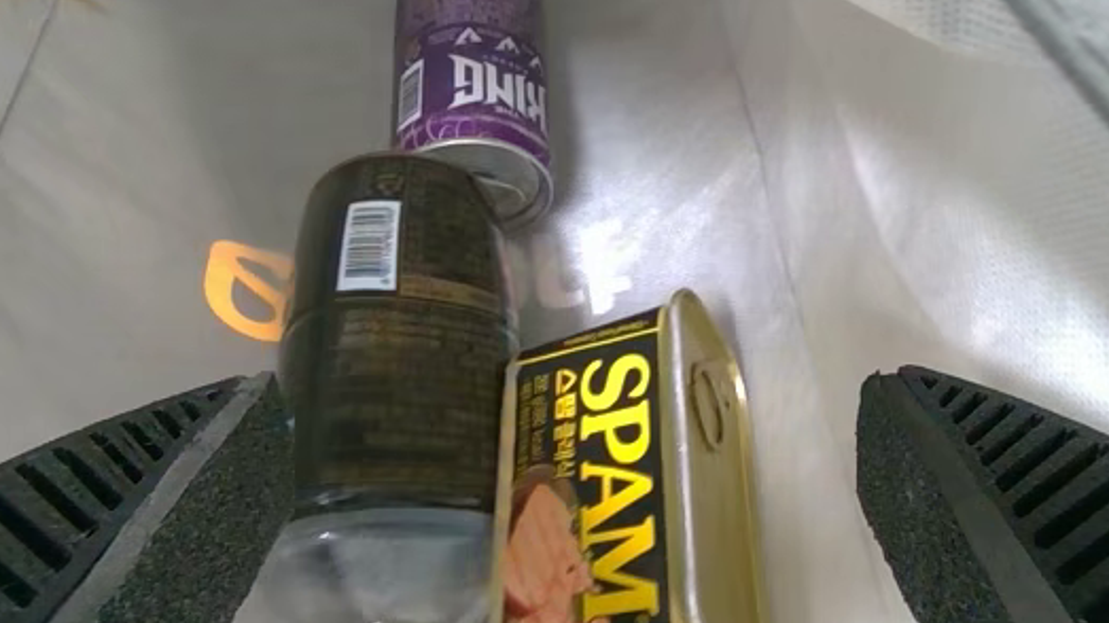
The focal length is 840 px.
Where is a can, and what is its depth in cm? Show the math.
Position in the image: (465, 34)
Edges: (395, 68), (541, 60)
Apparent size = sqrt((541 - 395)^2 + (68 - 60)^2) = 146 px
Real size: about 4.7 cm
Distance from the camera = focal length * real size / apparent size = 840 * 4.7 / 146 = 27.0 cm
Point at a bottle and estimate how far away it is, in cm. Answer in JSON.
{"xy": [399, 382], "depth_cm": 20.1}
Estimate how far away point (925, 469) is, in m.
0.09
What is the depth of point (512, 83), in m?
0.26
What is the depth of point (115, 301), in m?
0.27
